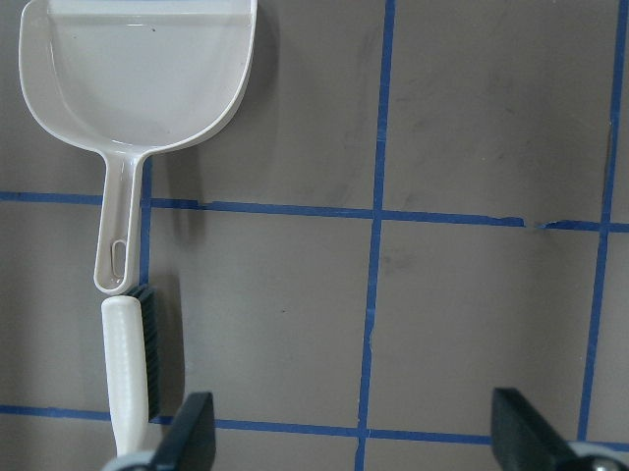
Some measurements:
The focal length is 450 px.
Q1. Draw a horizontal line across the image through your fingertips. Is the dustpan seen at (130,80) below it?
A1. no

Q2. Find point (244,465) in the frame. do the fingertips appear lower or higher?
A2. higher

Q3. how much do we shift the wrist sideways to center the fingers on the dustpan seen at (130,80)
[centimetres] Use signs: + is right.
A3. -20.7

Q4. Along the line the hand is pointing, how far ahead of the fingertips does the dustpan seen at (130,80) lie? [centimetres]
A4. 33.1

